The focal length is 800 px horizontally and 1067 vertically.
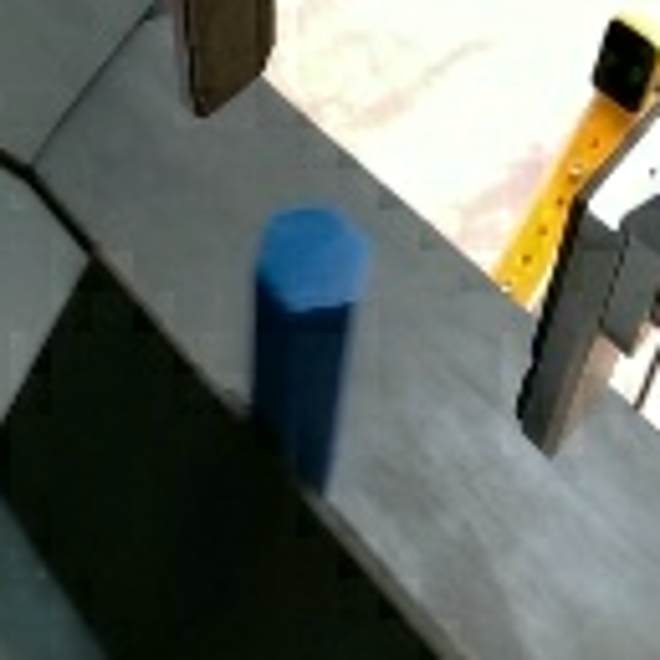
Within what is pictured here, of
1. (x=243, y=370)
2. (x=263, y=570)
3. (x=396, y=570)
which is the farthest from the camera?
(x=243, y=370)

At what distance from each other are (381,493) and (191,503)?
0.259 m

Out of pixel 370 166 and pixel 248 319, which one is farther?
pixel 370 166

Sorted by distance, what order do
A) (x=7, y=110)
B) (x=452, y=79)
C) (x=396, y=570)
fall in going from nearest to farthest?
(x=396, y=570) < (x=7, y=110) < (x=452, y=79)

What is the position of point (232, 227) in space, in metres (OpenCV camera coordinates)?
(-0.063, -0.049, 0.519)

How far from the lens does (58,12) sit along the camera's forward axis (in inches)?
21.47

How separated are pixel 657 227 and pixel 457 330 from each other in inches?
15.74

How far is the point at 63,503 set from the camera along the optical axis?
0.593 ft

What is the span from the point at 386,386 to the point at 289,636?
30.9cm

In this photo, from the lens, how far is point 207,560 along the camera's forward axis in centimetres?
16.5

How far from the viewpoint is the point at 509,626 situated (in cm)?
38.4

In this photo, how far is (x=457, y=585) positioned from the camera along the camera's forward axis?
394mm

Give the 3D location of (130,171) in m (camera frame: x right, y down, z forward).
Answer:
(-0.132, -0.078, 0.534)

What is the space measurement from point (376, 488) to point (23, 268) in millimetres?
192

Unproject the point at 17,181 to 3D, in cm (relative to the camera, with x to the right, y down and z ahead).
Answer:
(-19.5, -6.9, 50.1)

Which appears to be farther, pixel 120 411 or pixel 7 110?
pixel 7 110

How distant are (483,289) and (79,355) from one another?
37.3 cm

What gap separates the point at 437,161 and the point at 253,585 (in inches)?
20.39

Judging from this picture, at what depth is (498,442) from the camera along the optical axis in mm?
451

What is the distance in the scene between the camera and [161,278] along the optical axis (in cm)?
48.5

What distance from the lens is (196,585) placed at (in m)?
0.165

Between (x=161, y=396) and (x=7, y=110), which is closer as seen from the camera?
(x=161, y=396)

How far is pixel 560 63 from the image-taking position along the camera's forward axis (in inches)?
25.16
